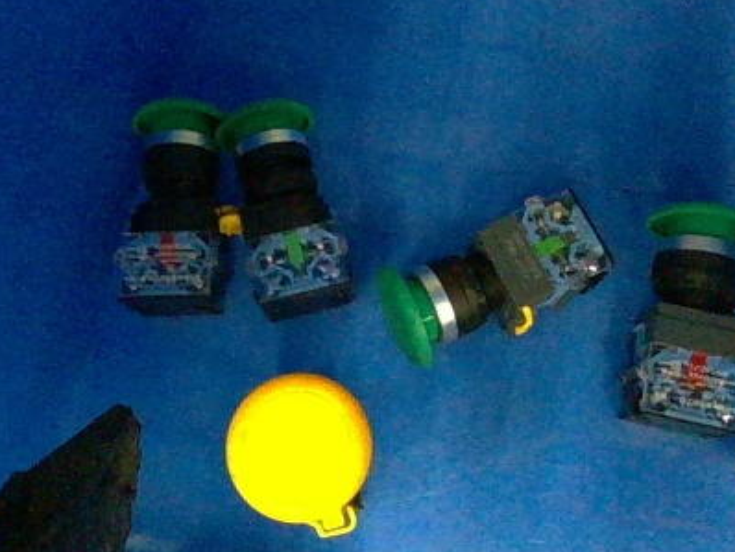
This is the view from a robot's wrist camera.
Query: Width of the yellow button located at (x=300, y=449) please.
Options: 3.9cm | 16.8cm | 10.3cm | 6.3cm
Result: 3.9cm
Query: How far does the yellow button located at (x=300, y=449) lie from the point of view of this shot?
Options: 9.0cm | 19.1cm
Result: 19.1cm
